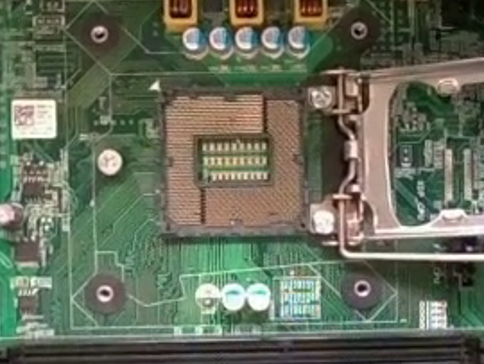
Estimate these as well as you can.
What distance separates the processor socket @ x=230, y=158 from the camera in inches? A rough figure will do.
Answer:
Approximately 8 inches.
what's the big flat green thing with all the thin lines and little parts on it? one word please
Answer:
motherboard
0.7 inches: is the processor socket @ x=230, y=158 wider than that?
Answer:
yes
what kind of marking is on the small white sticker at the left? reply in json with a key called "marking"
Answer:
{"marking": "square 2d barcode"}
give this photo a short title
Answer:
open cpu socket on a motherboard
